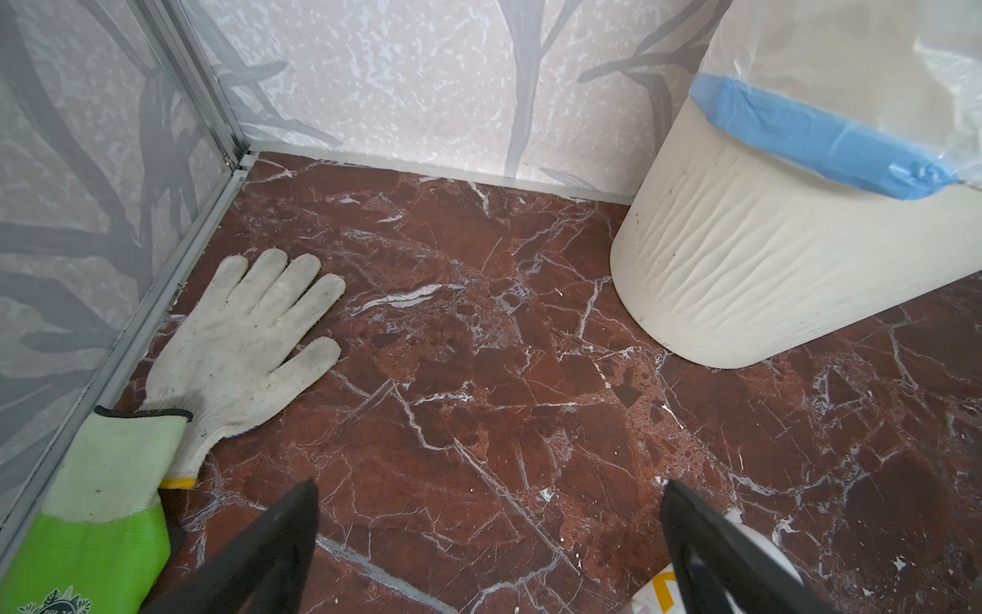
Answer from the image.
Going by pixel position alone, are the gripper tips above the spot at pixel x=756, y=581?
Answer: Yes
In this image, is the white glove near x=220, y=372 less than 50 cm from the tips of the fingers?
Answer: Yes
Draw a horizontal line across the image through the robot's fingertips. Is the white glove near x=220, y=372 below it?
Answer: No
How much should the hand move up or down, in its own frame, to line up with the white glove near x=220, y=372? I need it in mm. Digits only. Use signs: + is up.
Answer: -98
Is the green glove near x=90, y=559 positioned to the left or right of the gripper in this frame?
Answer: left
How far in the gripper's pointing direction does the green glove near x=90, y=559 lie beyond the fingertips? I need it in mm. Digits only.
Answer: 74
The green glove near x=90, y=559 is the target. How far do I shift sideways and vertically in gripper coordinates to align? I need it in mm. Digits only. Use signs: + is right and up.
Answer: (-261, -153)
